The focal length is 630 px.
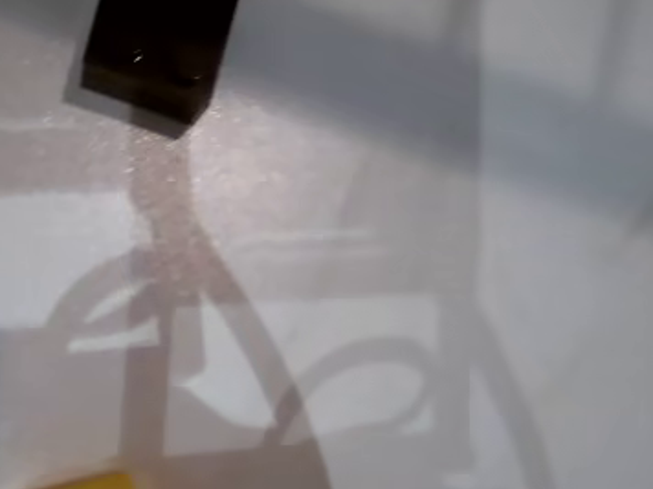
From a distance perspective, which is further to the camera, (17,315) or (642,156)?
(642,156)

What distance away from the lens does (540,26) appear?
0.12m

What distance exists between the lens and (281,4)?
10.4cm

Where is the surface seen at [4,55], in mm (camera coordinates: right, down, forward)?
(-47, -28, 89)

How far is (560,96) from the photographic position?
0.395 ft

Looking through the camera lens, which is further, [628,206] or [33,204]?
[628,206]

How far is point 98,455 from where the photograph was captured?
3.63 inches

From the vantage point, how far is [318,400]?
4.11 inches

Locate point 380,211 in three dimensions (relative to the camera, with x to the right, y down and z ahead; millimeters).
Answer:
(9, -5, 109)

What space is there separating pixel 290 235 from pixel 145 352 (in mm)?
30

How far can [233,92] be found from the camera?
101 mm

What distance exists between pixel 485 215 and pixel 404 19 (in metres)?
0.04

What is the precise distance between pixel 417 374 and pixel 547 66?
0.06 m

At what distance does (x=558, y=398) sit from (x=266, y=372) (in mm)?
54

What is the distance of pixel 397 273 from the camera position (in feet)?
0.36

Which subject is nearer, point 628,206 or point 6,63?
point 6,63

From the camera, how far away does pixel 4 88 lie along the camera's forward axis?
0.09 meters

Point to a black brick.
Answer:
(164,28)
